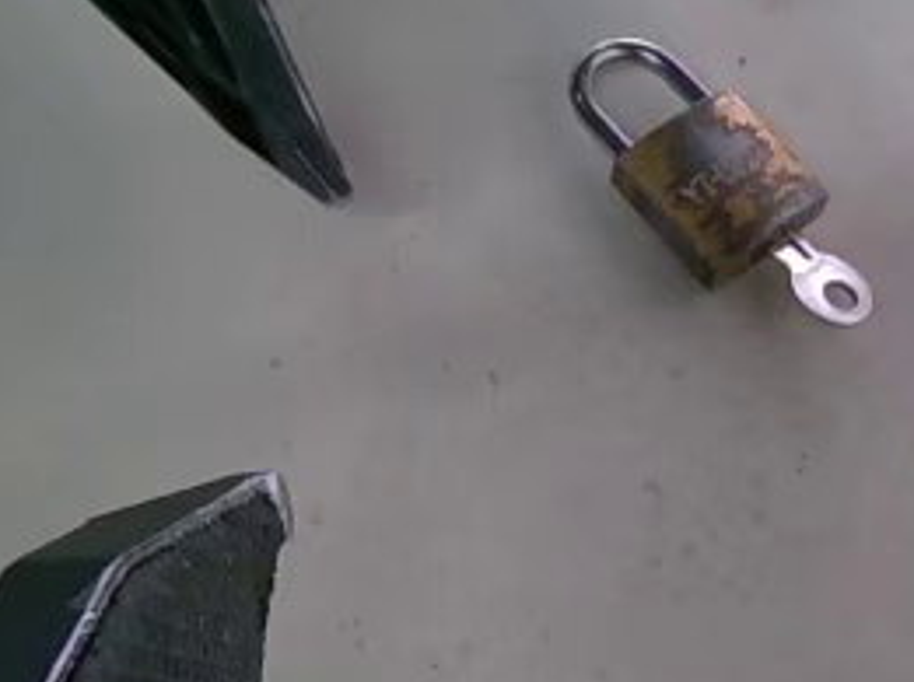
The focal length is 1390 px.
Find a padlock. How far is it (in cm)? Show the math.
Pixel: (719, 187)
Edge pixels: (596, 47), (843, 324)
Span in the image = √((843 - 596)² + (324 - 47)²) = 371 px
Physical span ≈ 5.7 cm
Depth = focal length · physical span / span in the image = 1390 · 5.7 / 371 = 21.4 cm
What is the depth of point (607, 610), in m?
0.182
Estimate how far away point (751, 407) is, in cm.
19.6
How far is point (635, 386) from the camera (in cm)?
19.5
